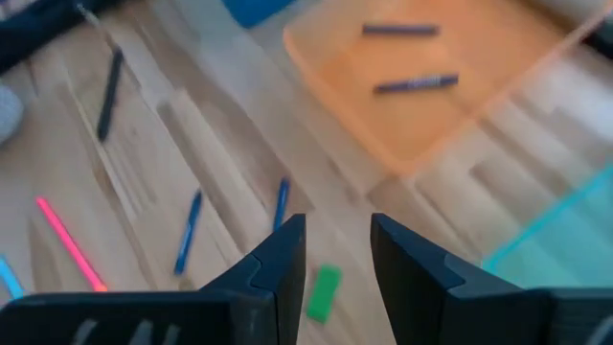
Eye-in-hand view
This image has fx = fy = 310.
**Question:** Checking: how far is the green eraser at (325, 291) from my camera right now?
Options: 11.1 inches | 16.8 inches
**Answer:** 11.1 inches

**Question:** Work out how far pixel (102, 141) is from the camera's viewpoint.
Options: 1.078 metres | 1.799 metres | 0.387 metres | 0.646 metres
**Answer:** 0.387 metres

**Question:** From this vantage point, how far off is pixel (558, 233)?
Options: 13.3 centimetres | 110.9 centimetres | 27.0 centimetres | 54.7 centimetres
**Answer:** 27.0 centimetres

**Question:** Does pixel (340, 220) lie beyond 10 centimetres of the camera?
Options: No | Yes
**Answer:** Yes

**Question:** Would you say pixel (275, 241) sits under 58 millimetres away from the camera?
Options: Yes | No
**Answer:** No

